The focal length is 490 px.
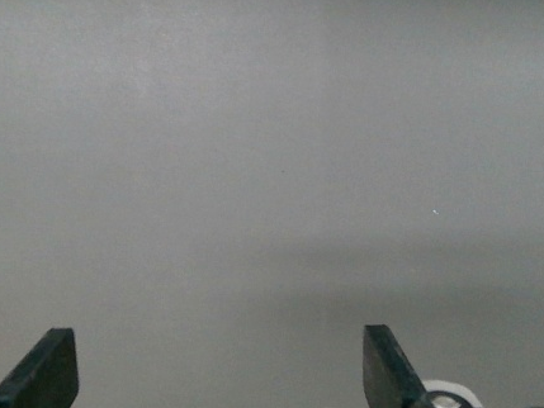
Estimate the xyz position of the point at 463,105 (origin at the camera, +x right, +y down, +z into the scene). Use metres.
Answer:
(0.227, -0.117, 0.586)

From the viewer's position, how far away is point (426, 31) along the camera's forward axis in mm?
569

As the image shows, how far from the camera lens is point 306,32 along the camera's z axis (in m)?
0.562

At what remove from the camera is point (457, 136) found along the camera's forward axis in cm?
59.1

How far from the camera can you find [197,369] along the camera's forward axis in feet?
2.046

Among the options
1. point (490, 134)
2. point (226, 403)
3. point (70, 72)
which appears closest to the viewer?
point (70, 72)

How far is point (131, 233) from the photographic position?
1.942ft

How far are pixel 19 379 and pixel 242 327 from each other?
0.508 meters

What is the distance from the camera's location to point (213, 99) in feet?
1.870

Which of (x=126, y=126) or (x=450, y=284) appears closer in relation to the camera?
(x=126, y=126)

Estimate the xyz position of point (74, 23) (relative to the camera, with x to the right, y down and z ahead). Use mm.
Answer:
(-230, -210, 548)

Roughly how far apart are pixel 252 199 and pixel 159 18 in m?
0.239

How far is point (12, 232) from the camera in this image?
23.02 inches

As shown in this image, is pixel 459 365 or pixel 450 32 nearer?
pixel 450 32

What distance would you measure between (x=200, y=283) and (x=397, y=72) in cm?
34.5

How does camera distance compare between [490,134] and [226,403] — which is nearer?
[490,134]

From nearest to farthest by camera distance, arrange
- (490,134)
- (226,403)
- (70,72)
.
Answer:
(70,72) < (490,134) < (226,403)

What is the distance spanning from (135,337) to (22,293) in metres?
0.149

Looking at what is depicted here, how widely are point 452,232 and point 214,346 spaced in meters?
0.324

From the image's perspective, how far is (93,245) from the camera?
0.592m

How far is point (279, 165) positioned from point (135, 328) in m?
0.270

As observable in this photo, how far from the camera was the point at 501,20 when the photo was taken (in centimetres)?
57.1

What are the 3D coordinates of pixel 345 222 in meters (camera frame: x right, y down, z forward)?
(0.088, 0.021, 0.601)
